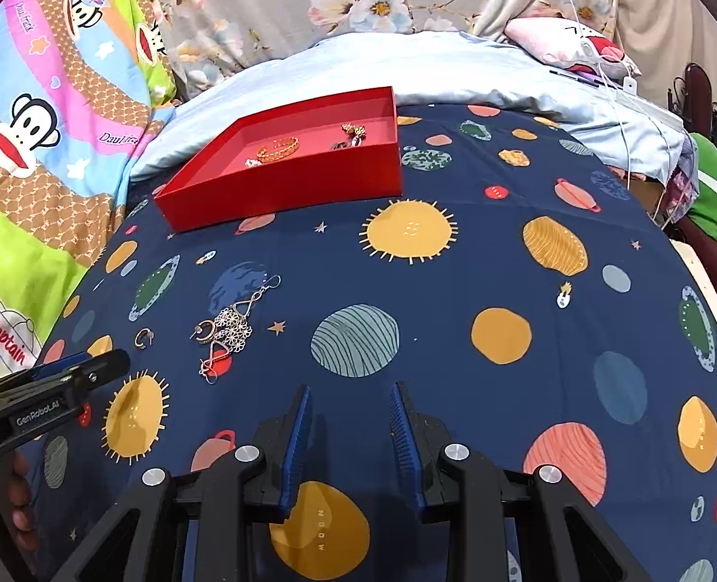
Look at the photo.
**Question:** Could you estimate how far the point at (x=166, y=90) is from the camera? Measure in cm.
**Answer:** 78 centimeters.

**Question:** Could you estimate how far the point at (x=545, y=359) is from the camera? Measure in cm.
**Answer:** 14 centimeters.

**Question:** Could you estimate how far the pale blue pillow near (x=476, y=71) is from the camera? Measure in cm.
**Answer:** 49 centimeters.

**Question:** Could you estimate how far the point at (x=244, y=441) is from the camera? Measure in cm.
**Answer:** 14 centimeters.

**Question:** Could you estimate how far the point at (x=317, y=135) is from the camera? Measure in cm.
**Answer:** 40 centimeters.

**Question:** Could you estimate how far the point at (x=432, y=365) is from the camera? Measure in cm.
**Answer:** 15 centimeters.

